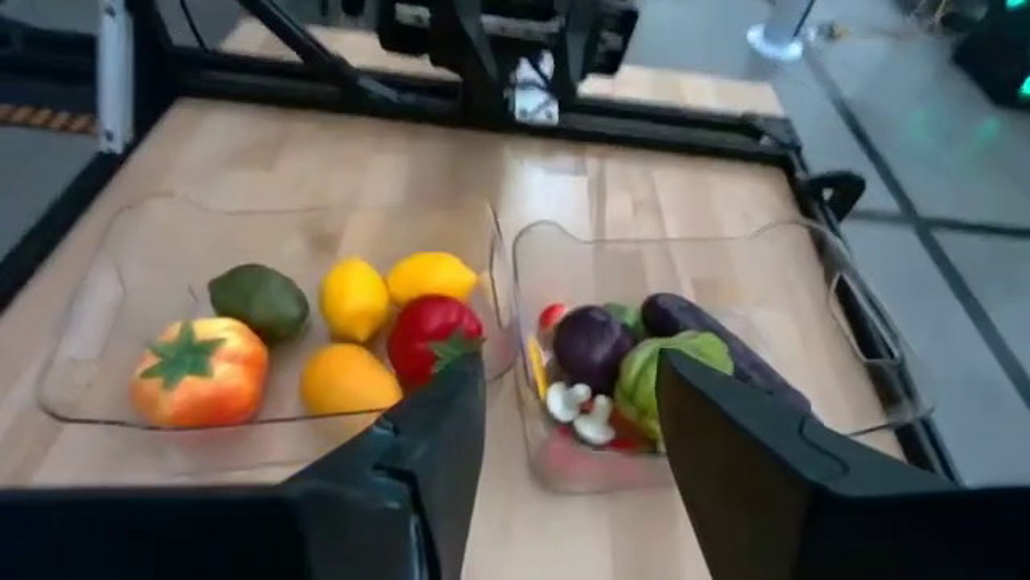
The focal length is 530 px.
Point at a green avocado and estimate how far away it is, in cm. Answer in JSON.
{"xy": [258, 298], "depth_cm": 37.9}
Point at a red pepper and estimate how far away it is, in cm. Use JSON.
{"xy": [430, 335], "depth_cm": 35.5}
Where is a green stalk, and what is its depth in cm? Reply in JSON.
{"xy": [198, 369], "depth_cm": 32.6}
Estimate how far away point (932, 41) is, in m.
3.115
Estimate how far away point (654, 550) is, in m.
0.350
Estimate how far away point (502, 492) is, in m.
0.363
